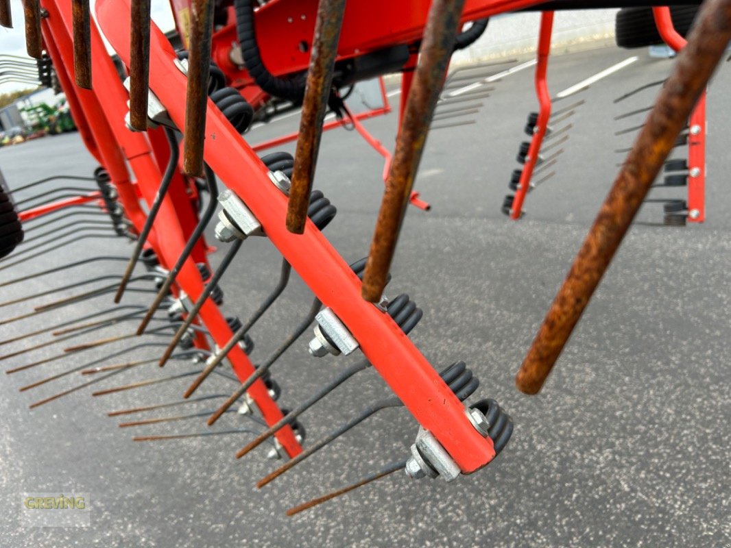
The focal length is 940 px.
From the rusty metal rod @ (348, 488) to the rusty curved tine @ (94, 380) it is 3 feet.
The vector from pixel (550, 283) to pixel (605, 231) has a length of 6 feet.
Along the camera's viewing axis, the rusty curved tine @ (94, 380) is 7 feet out.
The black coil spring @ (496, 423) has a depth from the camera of 4 feet.
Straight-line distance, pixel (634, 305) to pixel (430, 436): 4 feet.
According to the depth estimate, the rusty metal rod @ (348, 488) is 5 feet from the camera.
